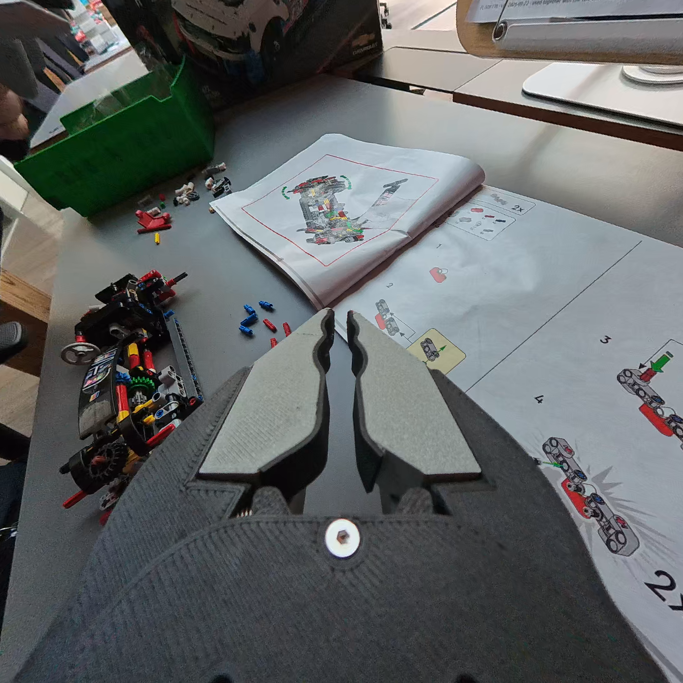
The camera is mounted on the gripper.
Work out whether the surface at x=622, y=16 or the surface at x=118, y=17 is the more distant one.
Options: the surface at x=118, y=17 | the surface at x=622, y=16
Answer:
the surface at x=118, y=17
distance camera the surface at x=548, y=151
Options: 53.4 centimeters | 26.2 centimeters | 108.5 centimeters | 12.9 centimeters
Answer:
26.2 centimeters
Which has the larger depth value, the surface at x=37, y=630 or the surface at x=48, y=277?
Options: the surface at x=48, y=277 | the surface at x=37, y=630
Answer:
the surface at x=48, y=277
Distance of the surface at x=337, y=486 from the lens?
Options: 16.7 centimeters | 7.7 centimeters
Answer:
16.7 centimeters
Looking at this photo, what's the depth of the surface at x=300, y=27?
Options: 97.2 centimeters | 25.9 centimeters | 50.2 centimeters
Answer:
50.2 centimeters
